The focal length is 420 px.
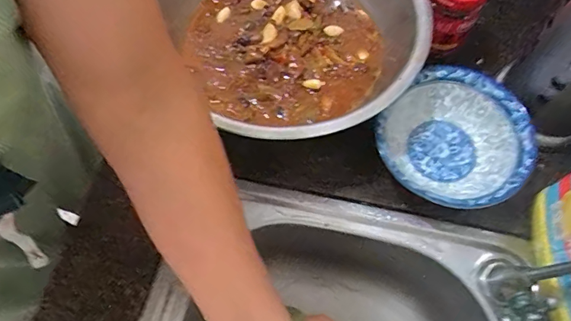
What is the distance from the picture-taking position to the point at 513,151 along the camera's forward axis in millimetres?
408

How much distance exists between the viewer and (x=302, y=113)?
43.5cm

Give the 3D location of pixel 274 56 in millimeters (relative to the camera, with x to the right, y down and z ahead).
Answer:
(-11, -113, 460)

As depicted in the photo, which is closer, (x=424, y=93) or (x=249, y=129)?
(x=249, y=129)

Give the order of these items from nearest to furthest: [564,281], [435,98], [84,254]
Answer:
[564,281] → [84,254] → [435,98]

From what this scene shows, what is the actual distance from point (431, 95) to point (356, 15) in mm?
130

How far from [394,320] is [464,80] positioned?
289mm

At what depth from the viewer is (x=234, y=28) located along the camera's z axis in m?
0.484

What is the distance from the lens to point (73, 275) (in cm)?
40.1

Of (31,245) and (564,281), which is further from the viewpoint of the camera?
(31,245)

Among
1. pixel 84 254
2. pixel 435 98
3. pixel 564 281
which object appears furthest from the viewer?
pixel 435 98

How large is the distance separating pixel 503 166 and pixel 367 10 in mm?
230

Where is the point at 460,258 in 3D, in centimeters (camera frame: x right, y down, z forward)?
(17.0, 9.4, 40.3)

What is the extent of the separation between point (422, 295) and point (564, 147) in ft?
0.733

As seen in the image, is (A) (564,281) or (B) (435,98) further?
(B) (435,98)

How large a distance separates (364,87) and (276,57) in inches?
3.94

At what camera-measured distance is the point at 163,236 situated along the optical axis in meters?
0.314

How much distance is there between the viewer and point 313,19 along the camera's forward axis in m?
0.484

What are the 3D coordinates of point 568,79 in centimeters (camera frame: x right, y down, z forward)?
(25.7, -7.4, 37.3)

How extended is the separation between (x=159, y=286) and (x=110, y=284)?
46mm

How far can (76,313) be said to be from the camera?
15.35 inches

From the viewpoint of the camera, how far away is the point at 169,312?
15.32 inches

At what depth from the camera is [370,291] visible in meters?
0.519
